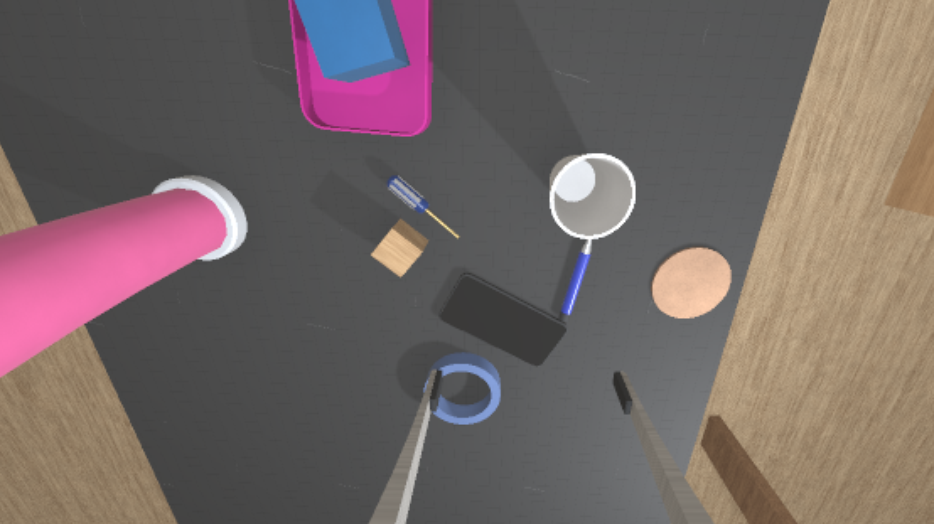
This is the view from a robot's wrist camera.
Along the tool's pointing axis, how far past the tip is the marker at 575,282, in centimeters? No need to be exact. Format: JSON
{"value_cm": 28}
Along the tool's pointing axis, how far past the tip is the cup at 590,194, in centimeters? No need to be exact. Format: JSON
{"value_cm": 29}
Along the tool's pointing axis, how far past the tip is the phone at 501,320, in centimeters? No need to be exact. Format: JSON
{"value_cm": 28}
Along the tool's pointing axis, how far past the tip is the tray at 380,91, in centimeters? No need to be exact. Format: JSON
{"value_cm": 29}
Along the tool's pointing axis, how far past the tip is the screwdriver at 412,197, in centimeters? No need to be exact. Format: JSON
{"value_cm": 27}
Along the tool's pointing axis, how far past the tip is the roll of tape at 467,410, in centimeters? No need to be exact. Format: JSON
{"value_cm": 27}
